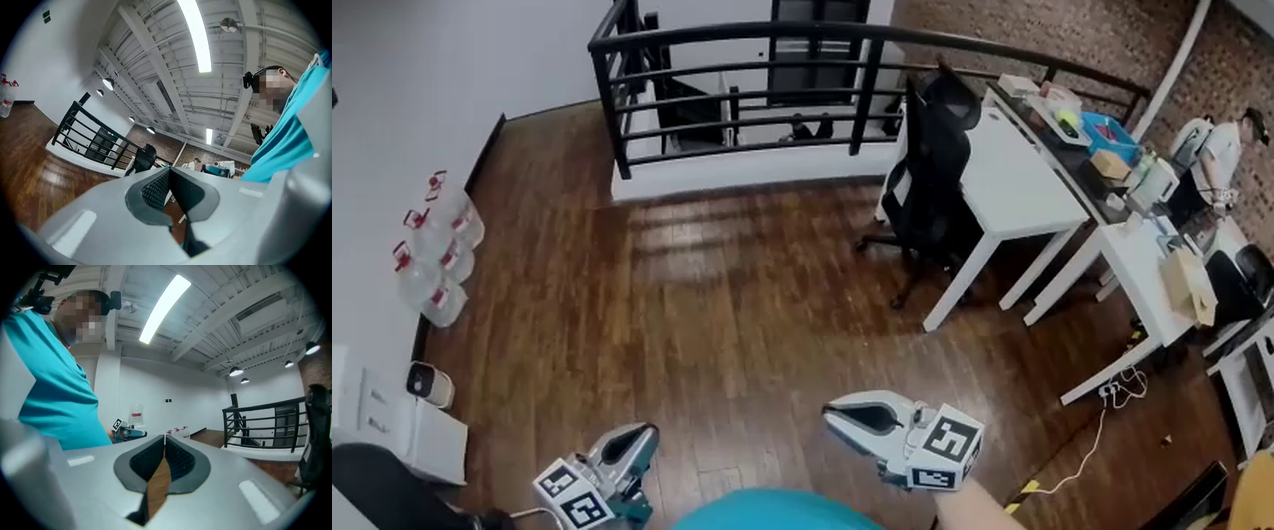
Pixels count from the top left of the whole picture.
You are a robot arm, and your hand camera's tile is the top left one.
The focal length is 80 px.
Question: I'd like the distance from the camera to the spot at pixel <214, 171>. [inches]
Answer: approximately 12.2 in

